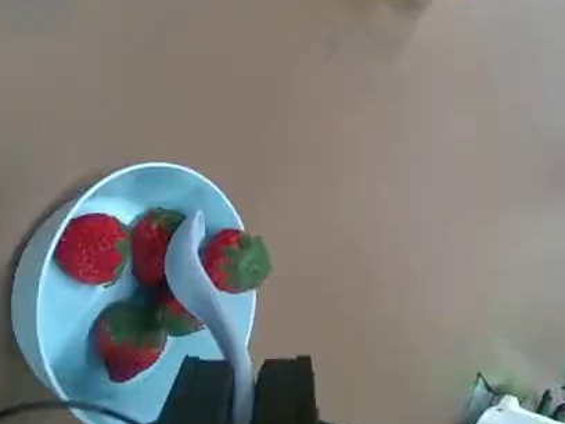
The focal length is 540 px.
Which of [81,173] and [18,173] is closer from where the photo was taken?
[18,173]

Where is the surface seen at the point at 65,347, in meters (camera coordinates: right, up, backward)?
(-0.099, -0.062, -0.244)

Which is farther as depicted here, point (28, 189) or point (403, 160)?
point (403, 160)

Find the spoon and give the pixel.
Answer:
[211, 299]

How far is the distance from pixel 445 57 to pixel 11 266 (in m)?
0.43

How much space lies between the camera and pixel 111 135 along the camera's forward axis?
0.878 ft

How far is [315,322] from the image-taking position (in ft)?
1.27

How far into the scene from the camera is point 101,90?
0.863 ft

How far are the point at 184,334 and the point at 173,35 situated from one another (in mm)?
161

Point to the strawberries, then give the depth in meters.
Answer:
(237, 262), 0.256 meters

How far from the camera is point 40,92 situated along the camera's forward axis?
0.792ft

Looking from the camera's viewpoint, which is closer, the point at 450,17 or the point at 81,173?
the point at 81,173

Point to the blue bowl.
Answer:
(56,313)

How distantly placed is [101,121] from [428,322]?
1.215ft

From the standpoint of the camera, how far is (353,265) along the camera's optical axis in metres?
0.42

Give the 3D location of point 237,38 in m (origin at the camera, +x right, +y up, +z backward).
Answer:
(-0.027, 0.106, -0.325)

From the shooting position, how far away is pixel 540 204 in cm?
73.2

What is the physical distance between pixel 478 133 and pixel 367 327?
269 mm

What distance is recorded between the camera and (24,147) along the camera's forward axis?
23.7 cm

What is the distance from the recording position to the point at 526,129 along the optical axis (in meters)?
0.69
